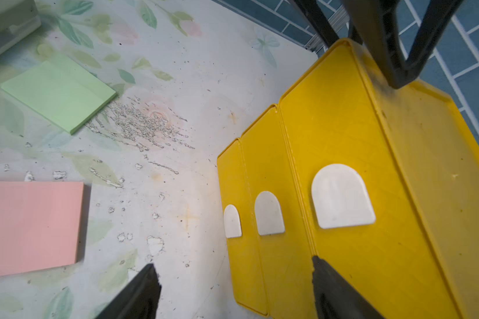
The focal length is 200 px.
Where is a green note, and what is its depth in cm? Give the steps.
Location: (56, 88)
Edge pixels: (40, 114), (77, 64)
Size in the image = √((77 − 40)² + (114 − 64)²) = 62 px
Physical size ≈ 7.7 cm
Depth = focal length × physical size / size in the image = 200 × 7.7 / 62 = 24.8 cm
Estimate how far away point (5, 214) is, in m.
0.180
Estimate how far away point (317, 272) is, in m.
0.088
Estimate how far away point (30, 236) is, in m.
0.182
